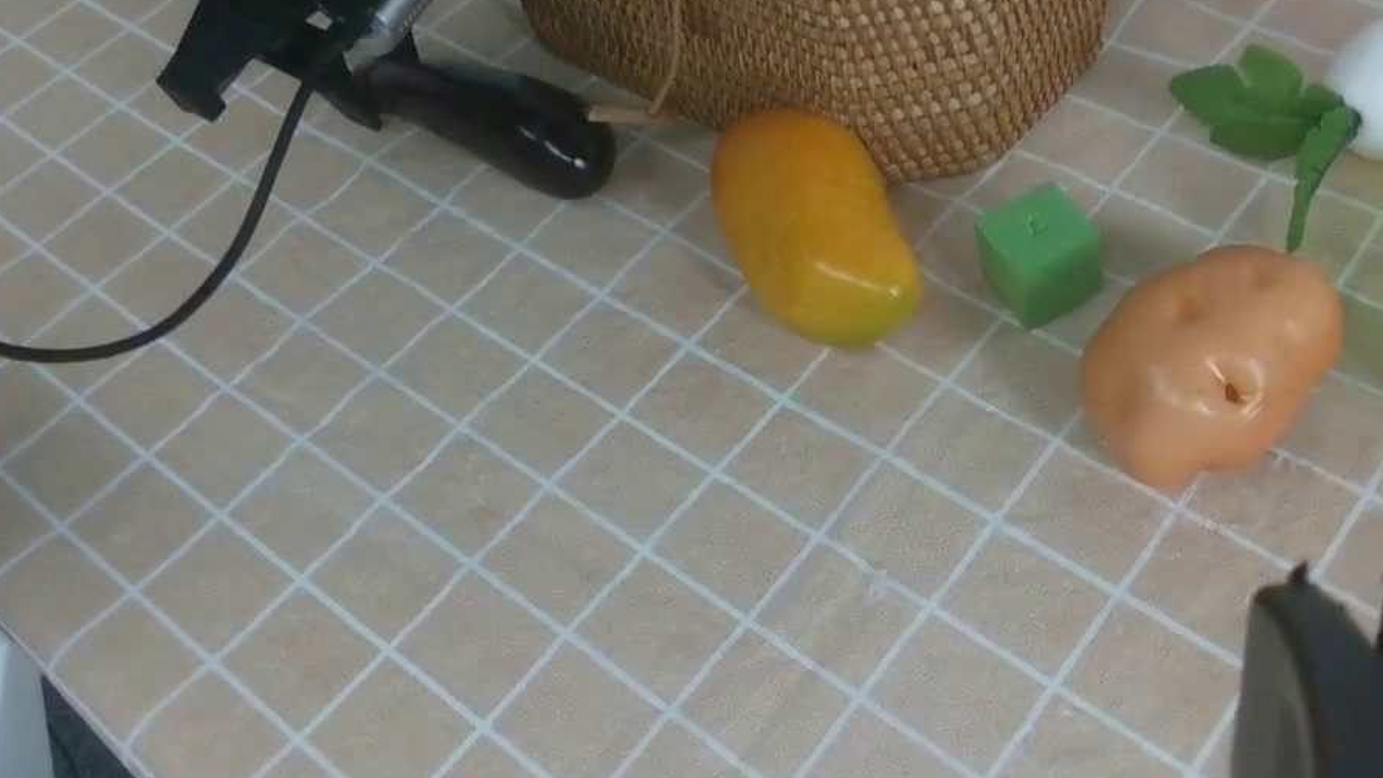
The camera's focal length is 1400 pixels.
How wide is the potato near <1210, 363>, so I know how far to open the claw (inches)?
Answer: Maybe 3.6 inches.
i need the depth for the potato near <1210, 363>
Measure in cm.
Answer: 45.2 centimeters or so.
